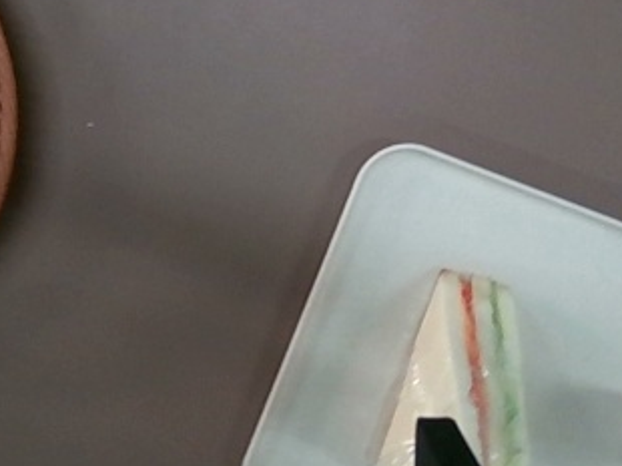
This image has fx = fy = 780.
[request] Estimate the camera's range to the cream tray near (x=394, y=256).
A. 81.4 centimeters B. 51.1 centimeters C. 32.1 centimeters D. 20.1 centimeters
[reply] B. 51.1 centimeters
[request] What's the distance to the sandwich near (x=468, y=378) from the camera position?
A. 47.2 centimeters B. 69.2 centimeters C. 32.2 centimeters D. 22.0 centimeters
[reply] A. 47.2 centimeters
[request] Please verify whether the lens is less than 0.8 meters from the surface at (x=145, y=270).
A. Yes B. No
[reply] A. Yes
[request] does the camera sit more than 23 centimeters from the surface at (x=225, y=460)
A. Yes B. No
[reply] A. Yes
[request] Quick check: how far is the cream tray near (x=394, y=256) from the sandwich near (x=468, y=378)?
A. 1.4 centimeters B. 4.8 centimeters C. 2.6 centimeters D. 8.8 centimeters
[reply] D. 8.8 centimeters
